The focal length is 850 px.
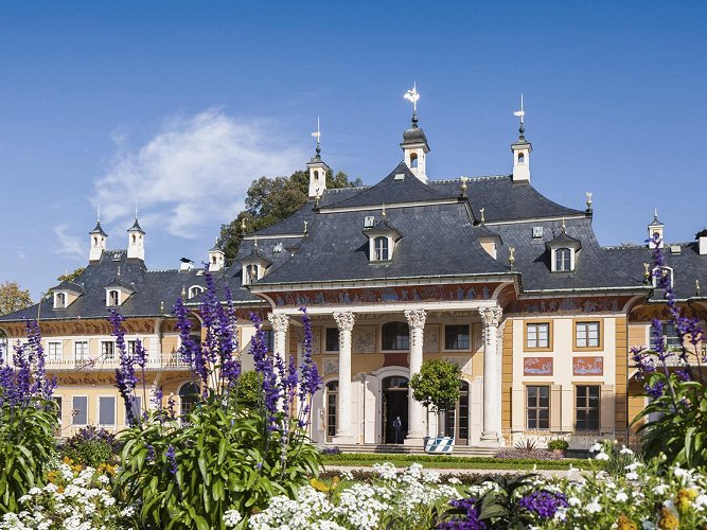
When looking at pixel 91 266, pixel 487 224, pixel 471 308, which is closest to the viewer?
pixel 471 308

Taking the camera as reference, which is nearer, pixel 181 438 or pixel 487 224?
pixel 181 438

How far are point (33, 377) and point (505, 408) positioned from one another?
2637 cm

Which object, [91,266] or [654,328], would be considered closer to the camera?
[654,328]

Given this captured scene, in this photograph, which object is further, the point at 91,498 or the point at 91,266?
the point at 91,266

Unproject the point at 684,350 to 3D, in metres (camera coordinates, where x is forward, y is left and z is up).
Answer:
(9.34, -3.64, -0.94)

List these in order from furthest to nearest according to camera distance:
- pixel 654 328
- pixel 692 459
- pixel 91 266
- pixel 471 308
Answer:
pixel 91 266, pixel 471 308, pixel 654 328, pixel 692 459

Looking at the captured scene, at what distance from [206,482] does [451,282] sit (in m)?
25.4

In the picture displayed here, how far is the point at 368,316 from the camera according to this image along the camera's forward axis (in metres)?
38.2

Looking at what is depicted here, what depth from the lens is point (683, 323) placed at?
9.84 metres

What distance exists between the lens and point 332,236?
3940 cm

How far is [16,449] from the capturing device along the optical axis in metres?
12.0

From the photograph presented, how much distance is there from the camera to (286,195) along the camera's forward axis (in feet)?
193

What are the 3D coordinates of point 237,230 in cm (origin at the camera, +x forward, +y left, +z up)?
(5907, 805, 240)

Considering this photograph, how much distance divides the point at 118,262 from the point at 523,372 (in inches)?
1039

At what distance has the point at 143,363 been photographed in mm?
11429

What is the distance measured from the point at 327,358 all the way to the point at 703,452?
101ft

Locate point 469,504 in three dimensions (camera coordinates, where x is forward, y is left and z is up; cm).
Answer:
(889, -121, -250)

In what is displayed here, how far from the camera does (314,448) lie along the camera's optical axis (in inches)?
453

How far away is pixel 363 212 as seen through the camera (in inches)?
1566

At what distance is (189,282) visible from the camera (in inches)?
1905

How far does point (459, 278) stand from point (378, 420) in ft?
26.4

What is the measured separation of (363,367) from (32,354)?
25986 mm
